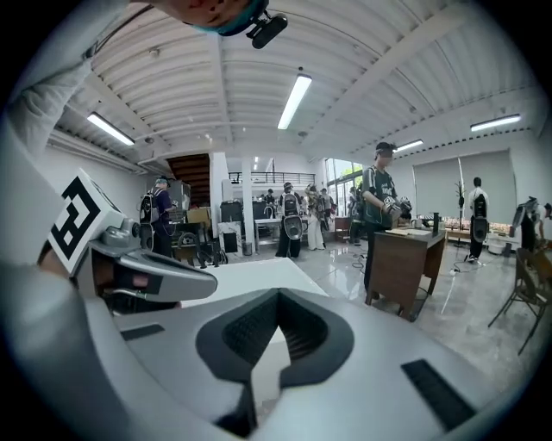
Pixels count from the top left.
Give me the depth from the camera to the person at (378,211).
3.8 ft
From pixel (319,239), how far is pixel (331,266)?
3.4 ft
